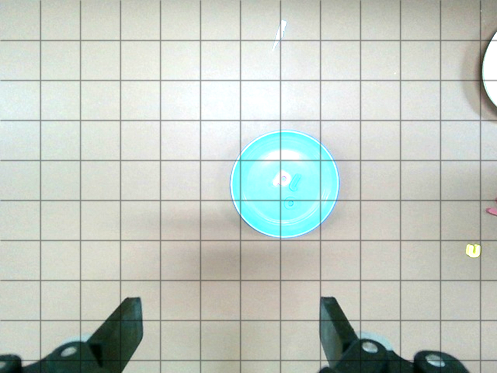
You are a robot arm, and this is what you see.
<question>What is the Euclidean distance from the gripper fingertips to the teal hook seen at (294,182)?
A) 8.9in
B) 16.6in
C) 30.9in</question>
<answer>B</answer>
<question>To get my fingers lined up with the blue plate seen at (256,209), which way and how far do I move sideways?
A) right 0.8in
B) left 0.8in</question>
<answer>A</answer>
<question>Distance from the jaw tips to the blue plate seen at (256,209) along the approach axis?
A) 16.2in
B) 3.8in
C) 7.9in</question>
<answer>A</answer>
